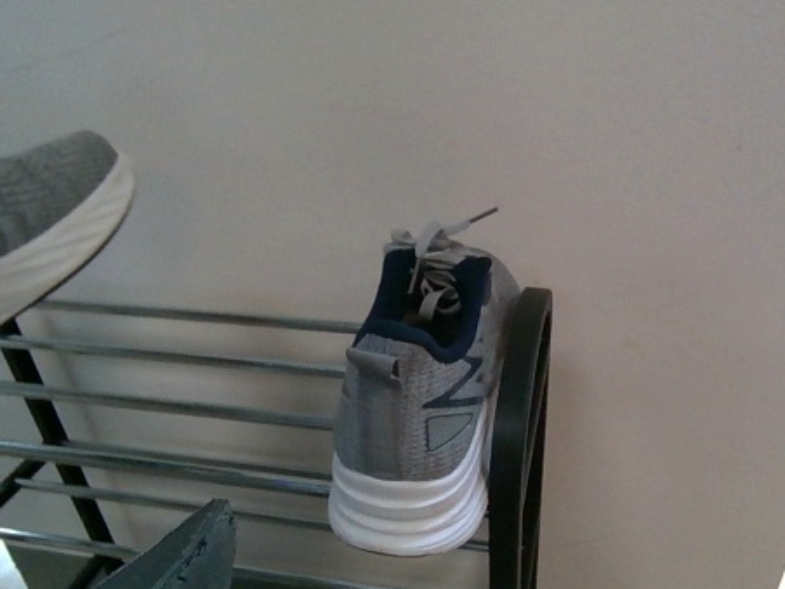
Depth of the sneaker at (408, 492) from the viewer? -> Depth: 0.319 meters.
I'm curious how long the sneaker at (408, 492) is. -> My estimate is 0.182 meters.
